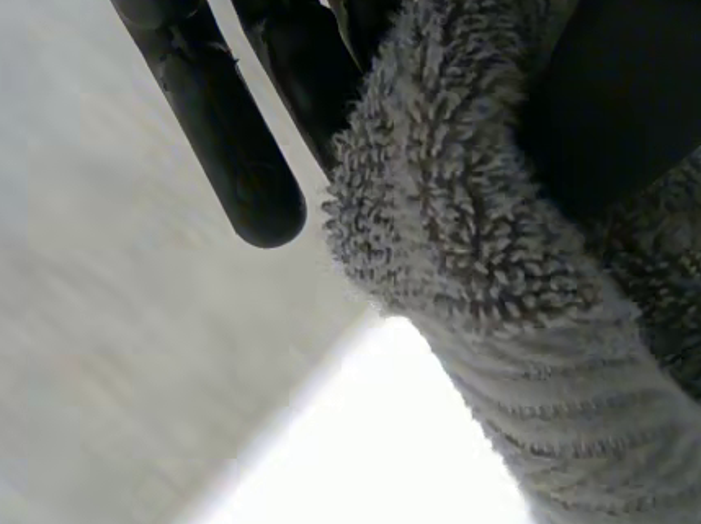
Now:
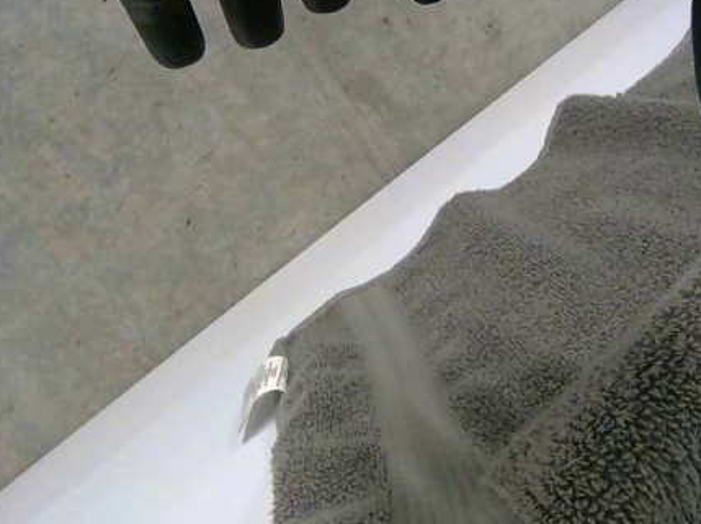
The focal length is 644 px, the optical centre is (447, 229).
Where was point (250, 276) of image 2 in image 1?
[294, 382]
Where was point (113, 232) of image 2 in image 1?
[140, 359]
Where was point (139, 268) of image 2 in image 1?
[173, 393]
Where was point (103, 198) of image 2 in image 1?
[125, 323]
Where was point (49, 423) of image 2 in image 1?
out of view
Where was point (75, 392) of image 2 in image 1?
out of view
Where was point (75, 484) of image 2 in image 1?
out of view
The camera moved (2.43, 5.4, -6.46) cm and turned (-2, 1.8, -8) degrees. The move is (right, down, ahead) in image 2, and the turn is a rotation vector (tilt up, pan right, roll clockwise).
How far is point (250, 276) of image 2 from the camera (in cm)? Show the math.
In image 1: (294, 382)
Lens distortion: small
With the camera's turn undone = (294, 382) rotated by (2, -1.8, 8) degrees = (255, 336)
Shift in y = 336 - 276 = 60 px
Pixels from centre = 336 - 229 = 107 px
Depth = (focal length · move down - pixels from centre · move ahead) / shift = (644 · 5.4 - 107 · (-6.46)) / 60 = (3477.6 - (-691.22)) / 60 = 4168.82 / 60 = 69.5 cm
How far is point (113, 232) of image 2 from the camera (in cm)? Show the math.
In image 1: (140, 359)
Lens distortion: small
With the camera's turn undone = (140, 359) rotated by (2, -1.8, 8) degrees = (103, 292)
Shift in y = 292 - 232 = 60 px
Pixels from centre = 292 - 229 = 63 px
Depth = (focal length · move down - pixels from centre · move ahead) / shift = (644 · 5.4 - 63 · (-6.46)) / 60 = (3477.6 - (-406.98)) / 60 = 3884.58 / 60 = 64.7 cm
